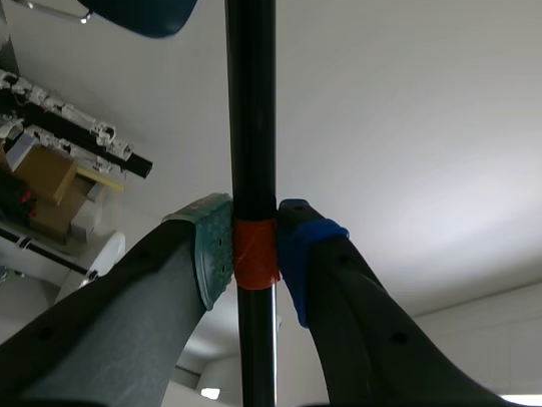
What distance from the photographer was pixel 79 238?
226.3cm

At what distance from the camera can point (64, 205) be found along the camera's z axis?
2.13 meters

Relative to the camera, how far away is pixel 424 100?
1134mm

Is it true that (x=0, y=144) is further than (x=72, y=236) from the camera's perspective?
No

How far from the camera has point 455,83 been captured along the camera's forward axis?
41.49 inches

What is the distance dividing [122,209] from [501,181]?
2.04 m

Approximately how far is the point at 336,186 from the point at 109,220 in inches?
57.99

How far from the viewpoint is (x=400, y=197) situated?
152.0cm

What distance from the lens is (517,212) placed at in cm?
135.8

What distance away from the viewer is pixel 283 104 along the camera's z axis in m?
1.34

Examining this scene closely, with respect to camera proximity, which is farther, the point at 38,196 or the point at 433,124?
the point at 38,196

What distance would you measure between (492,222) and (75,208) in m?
2.02

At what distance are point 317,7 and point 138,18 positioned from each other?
1.555 ft

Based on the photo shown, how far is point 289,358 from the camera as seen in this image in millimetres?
2457

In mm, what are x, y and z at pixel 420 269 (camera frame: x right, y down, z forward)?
(738, 324, 1901)

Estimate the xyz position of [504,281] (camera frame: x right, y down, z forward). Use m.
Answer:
(1.070, 0.357, 1.731)

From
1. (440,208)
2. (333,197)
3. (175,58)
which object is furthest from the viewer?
(333,197)

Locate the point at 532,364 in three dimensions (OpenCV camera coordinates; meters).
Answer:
(1.009, 0.622, 1.447)

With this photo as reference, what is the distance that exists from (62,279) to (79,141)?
841mm

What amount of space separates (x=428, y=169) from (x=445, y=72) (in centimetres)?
40.2

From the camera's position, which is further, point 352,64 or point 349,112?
point 349,112

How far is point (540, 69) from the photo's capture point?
3.092ft

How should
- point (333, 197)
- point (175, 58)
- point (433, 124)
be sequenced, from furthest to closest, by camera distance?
point (333, 197) > point (175, 58) > point (433, 124)
